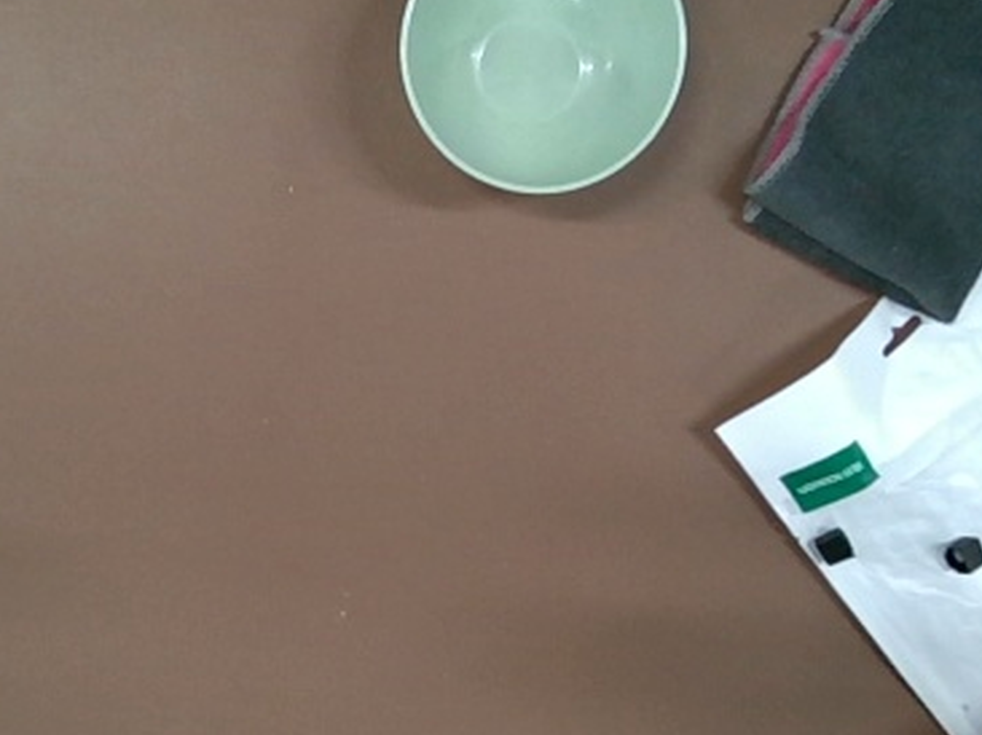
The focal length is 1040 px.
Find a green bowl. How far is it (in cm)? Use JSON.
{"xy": [543, 22], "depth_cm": 47.7}
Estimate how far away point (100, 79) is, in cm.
49.5
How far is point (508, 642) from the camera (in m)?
0.539
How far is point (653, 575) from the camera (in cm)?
53.2
